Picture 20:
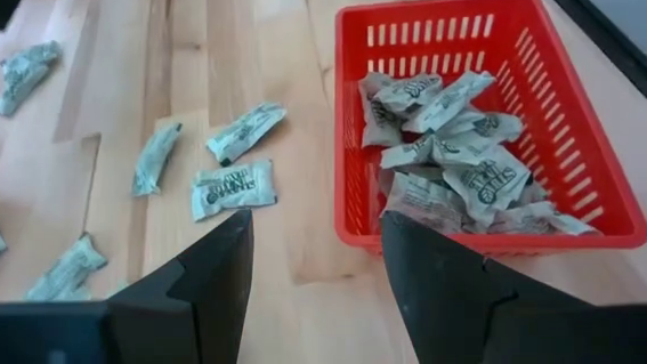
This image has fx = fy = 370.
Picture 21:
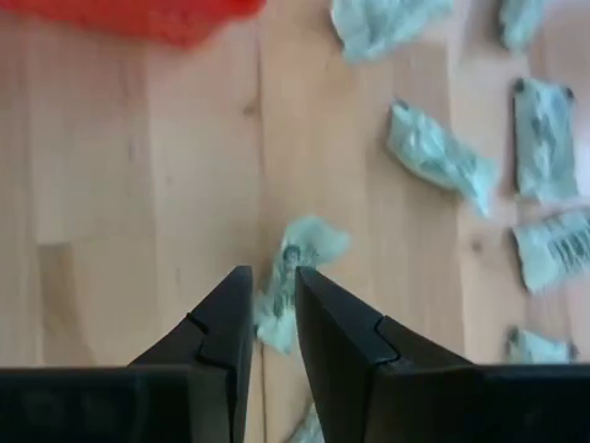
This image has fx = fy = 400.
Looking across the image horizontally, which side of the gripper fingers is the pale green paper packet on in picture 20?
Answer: Left.
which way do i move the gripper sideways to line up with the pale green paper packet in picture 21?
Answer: Right.
